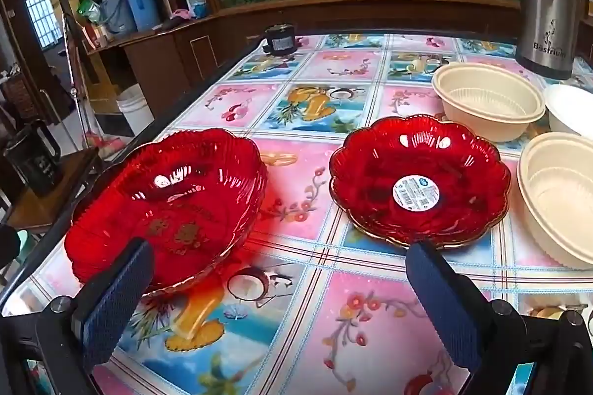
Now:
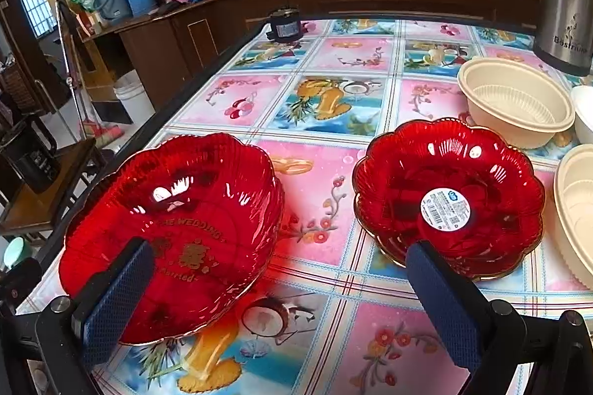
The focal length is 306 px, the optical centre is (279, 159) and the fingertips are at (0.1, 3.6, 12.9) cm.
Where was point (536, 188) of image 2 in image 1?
[502, 171]
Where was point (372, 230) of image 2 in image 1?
[347, 211]
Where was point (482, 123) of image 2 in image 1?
[453, 119]
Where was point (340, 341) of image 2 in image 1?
[314, 305]
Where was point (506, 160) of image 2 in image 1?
[475, 149]
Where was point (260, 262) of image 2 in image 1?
[245, 236]
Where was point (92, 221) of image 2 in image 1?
[96, 207]
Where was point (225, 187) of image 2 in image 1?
[219, 175]
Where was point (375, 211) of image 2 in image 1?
[350, 194]
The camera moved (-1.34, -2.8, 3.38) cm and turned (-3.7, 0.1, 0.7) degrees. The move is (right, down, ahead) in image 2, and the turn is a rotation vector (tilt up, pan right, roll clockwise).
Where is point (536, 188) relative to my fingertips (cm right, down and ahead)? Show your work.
Same point in image 1: (502, 171)
Lens distortion: too large to triangulate
Estimated depth ≈ 17.5 cm
Right of the camera ≈ 20.2 cm
Down from the camera ≈ 2.2 cm
Offset = (right, down, depth) - fingertips = (20.2, 2.2, 17.5) - (0.1, 3.6, 12.9) = (20.1, -1.4, 4.6) cm
Would closing now pinch that exact spot? no
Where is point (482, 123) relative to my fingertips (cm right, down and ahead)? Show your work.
Same point in image 1: (453, 119)
Lens distortion: too large to triangulate
Estimated depth ≈ 25.5 cm
Right of the camera ≈ 20.3 cm
Down from the camera ≈ -3.6 cm
Offset = (right, down, depth) - fingertips = (20.3, -3.6, 25.5) - (0.1, 3.6, 12.9) = (20.2, -7.2, 12.6) cm
Would closing now pinch that exact spot? no
